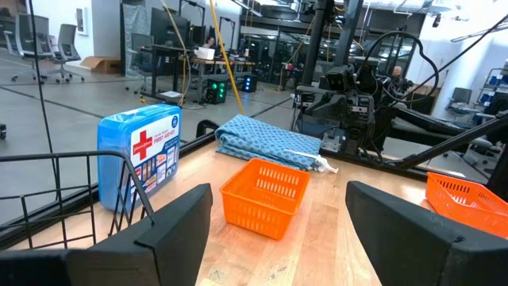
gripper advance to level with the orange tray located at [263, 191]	34.0 centimetres.
